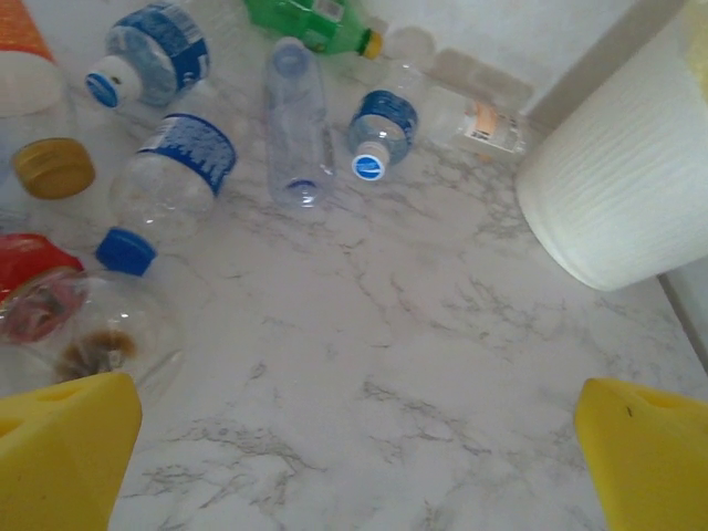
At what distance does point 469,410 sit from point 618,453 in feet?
0.979

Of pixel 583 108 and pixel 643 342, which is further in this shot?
pixel 643 342

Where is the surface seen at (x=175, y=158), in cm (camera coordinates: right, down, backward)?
(-11.4, -6.7, -27.7)

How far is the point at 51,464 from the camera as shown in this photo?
0.070 meters

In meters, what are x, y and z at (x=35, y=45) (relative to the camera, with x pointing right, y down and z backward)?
(-0.196, -0.135, -0.265)

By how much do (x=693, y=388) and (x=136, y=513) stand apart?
2.135 feet

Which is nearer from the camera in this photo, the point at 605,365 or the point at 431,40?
the point at 605,365

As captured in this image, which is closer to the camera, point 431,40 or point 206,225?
point 206,225

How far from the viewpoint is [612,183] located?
45.6cm

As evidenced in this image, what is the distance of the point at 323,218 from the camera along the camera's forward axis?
38.6 cm

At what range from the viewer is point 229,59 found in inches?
16.73

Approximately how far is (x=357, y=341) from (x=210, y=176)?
16.4 cm

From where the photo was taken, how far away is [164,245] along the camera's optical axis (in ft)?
0.987

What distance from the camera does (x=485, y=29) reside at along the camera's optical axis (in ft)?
1.844

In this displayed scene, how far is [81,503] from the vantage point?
0.256 ft

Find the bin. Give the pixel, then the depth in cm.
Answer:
[620, 187], 45.2 cm

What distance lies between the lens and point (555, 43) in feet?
1.951

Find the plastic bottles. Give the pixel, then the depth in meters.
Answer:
[175, 166], 0.276 meters

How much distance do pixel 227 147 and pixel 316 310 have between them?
0.448 ft
